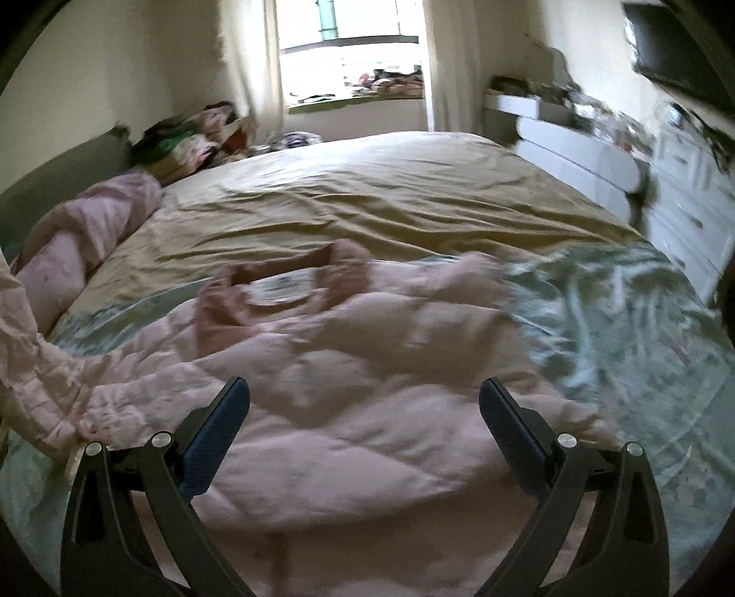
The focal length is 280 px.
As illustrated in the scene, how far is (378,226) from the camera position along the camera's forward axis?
0.47m

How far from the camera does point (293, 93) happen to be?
2237 mm

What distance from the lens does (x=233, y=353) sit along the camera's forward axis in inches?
9.13

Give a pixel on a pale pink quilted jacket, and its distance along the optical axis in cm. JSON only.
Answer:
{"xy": [368, 377], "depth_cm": 20.8}

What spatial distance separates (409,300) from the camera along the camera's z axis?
243 millimetres

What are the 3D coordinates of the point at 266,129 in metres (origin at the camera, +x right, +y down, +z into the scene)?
(-0.814, -1.421, 1.902)

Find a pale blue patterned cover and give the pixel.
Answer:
[620,331]

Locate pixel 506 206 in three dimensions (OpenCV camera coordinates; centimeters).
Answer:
(28.4, -19.1, 49.0)

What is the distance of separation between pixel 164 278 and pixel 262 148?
181.0 centimetres

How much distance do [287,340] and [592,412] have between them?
263mm

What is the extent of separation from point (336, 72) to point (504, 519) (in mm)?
3298

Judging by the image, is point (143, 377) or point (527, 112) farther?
point (527, 112)

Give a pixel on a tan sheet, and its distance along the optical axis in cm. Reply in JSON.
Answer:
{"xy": [368, 198], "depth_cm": 55.7}

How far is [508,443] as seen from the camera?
79 millimetres

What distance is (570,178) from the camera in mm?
1136

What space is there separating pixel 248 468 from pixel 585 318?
0.36 metres

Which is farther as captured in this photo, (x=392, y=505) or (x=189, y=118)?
(x=189, y=118)

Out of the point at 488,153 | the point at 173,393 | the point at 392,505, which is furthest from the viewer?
the point at 488,153

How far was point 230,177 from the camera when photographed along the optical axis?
1.02 metres

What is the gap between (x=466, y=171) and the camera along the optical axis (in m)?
0.67
